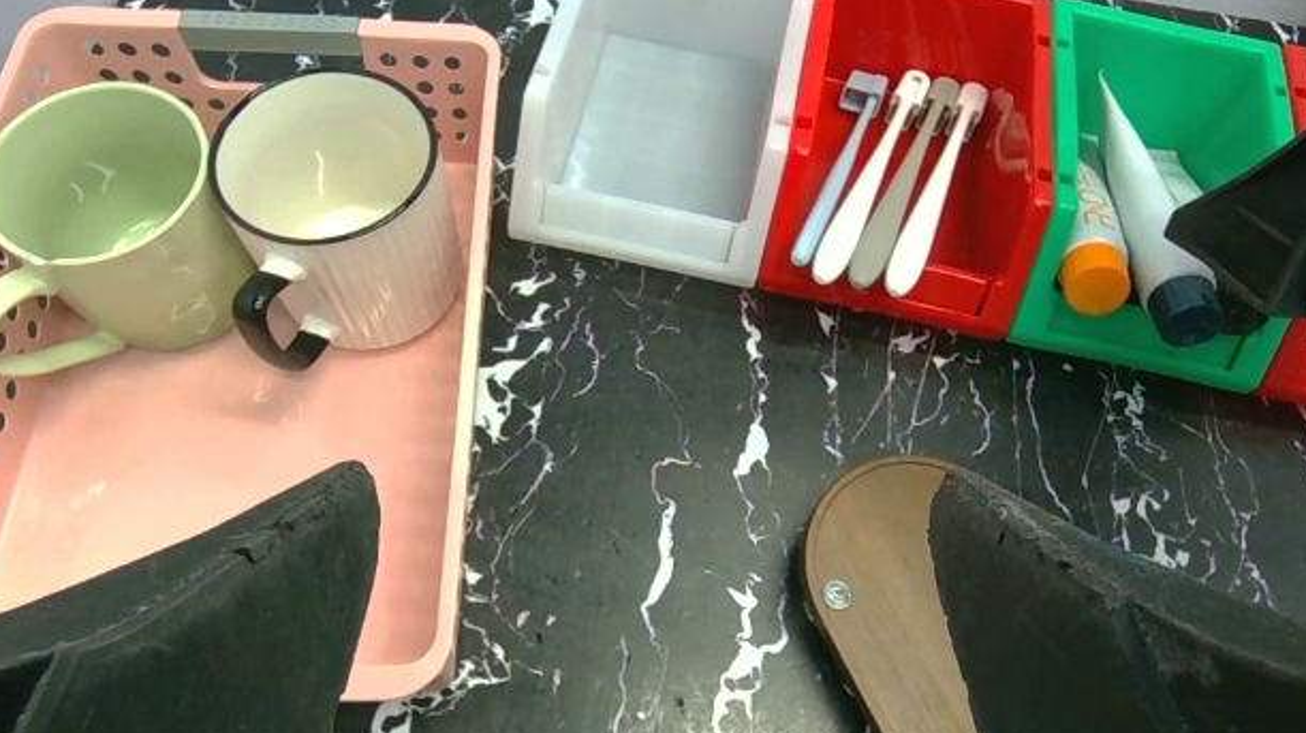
**What does the white mug at x=328, y=167 measure lengthwise?**
Approximately 4.6 inches

**Pick the farther one: the white bin at x=661, y=92 or the white mug at x=328, y=167.**
The white bin

**Quick check: width of the white mug at x=328, y=167?**
Approximately 3.1 inches

**Between the green mug at x=95, y=199 and the white mug at x=328, y=167, how far is it?**
Approximately 4.1 inches

**Guess how far the pink basket at x=13, y=486 is from the lens.**
Approximately 15.1 inches

